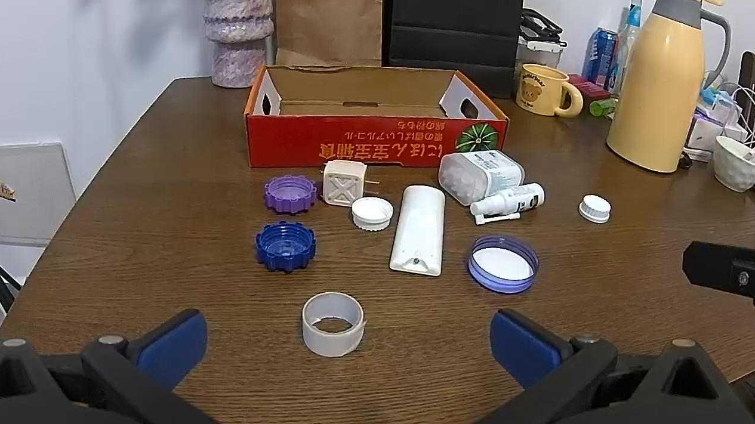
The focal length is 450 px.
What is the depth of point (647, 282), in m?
0.39
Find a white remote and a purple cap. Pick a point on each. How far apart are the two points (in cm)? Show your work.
White remote: at (418, 235), depth ~ 41.9 cm
Purple cap: at (291, 193), depth ~ 46.7 cm
Difference across the image ~ 13.3 cm
Depth difference = 46.7 - 41.9 = 4.8 cm
Straight-line distance = sqrt(difference across the image**2 + depth difference**2) = sqrt(13.3**2 + 4.8**2) = 14.1 cm
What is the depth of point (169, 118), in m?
0.68
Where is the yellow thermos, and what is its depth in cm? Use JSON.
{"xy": [657, 77], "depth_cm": 54.9}
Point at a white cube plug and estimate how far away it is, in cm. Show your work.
Pixel: (345, 181)
Edges: (340, 205), (345, 160)
Size in the image = sqrt((345 - 340)**2 + (205 - 160)**2) = 45 px
True size ~ 4.8 cm
Depth = focal length * true size / size in the image = 450 * 4.8 / 45 = 48.0 cm
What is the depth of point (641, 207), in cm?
51.4
